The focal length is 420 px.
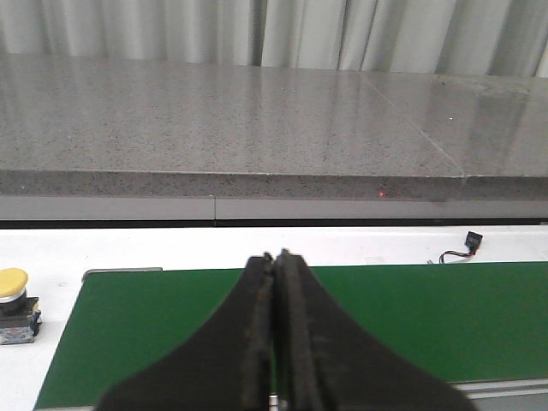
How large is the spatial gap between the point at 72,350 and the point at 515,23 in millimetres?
1355

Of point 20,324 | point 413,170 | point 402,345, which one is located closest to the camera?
point 402,345

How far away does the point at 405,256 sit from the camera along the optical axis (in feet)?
1.995

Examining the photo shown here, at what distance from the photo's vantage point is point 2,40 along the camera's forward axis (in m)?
1.057

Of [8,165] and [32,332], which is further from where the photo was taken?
[8,165]

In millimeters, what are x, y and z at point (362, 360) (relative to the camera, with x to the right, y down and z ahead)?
(14, 28, 68)

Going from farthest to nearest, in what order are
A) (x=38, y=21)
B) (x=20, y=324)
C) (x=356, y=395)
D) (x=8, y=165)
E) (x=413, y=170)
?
(x=38, y=21), (x=413, y=170), (x=8, y=165), (x=20, y=324), (x=356, y=395)

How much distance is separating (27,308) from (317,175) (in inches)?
15.18

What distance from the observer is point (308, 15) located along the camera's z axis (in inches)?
44.33

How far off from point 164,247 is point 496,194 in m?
0.507

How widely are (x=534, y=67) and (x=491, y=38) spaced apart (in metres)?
0.171

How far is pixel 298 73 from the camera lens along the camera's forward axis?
1128mm

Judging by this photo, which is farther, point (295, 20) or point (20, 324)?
point (295, 20)

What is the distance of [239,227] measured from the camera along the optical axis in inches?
25.40

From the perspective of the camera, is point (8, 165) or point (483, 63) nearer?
point (8, 165)

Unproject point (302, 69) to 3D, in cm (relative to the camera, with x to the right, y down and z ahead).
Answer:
(7.7, -32.2, 116.1)

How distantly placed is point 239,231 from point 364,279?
0.774 ft

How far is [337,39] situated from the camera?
1.163 m

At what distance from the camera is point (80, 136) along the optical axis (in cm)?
66.0

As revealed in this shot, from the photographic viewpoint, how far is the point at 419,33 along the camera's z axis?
1.206 meters

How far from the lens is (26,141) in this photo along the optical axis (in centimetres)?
63.1

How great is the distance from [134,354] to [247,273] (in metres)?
0.297

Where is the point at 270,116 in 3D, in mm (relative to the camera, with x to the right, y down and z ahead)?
(-9, -136, 810)
